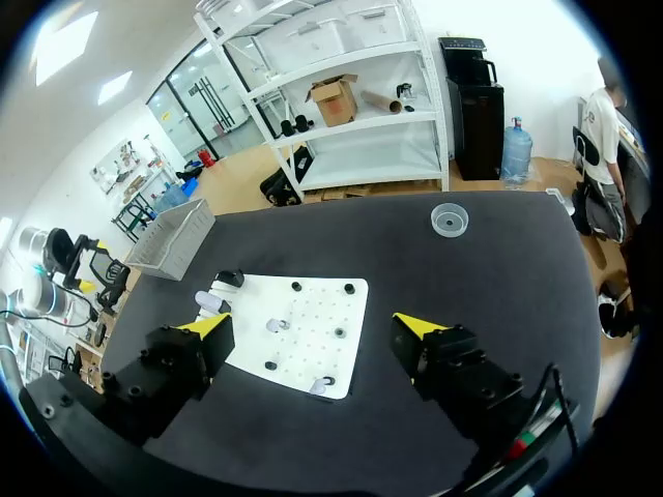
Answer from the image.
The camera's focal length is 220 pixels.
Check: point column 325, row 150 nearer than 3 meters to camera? Yep
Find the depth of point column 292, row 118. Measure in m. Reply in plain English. Somewhere near 1.63 meters.
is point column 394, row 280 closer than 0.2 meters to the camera Nope
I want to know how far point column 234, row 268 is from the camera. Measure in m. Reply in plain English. Looks like 0.42 meters.
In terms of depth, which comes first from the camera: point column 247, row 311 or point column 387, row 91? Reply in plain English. It looks like point column 247, row 311 is nearer.
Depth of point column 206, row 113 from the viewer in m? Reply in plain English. 3.13 meters from the camera.
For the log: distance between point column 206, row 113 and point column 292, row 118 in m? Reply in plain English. Roughly 2.71 meters in a straight line.
